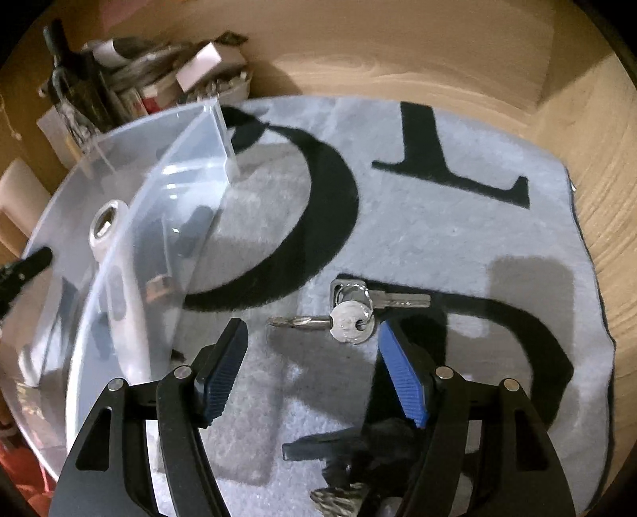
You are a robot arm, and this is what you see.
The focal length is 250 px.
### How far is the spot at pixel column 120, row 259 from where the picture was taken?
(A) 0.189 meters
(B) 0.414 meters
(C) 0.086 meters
(C)

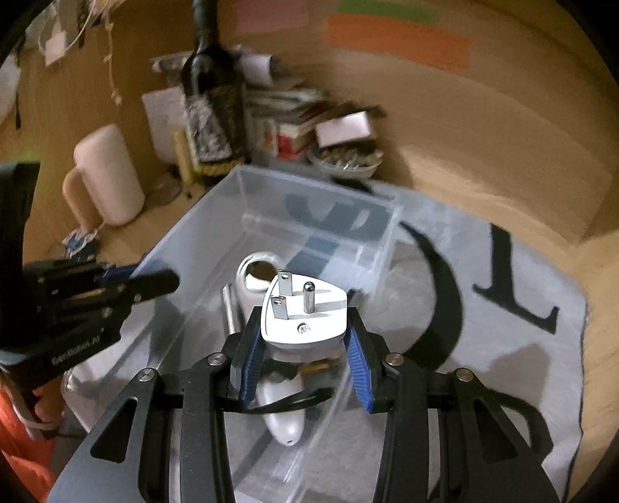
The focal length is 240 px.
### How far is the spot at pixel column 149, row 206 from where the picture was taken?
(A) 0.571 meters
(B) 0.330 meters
(B)

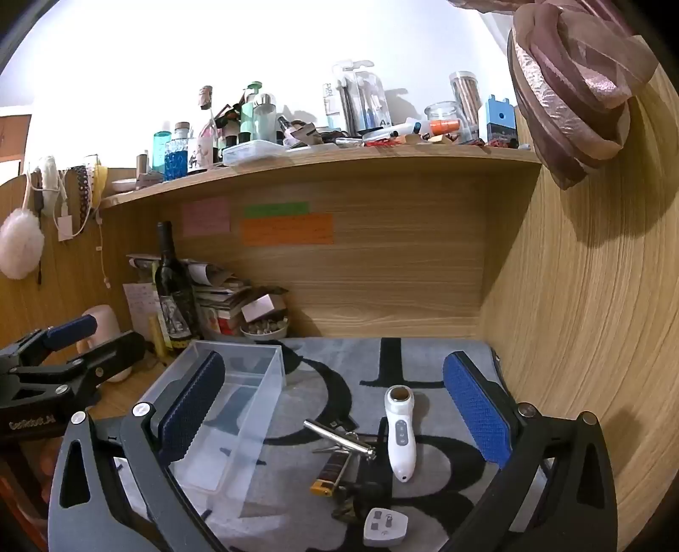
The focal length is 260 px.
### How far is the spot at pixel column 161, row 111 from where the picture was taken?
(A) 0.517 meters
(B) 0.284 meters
(A)

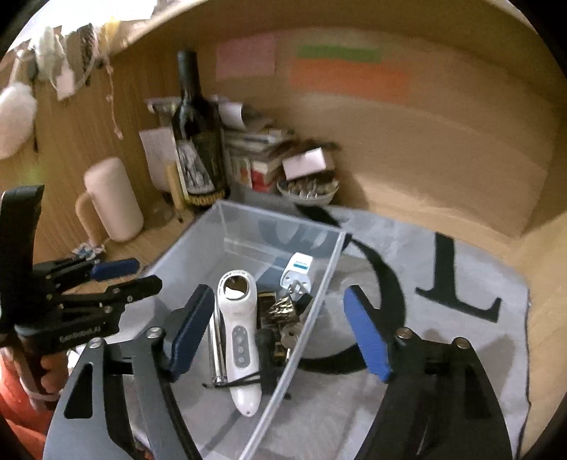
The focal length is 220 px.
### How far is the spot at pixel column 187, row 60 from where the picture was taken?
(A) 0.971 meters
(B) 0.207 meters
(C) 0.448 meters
(B)

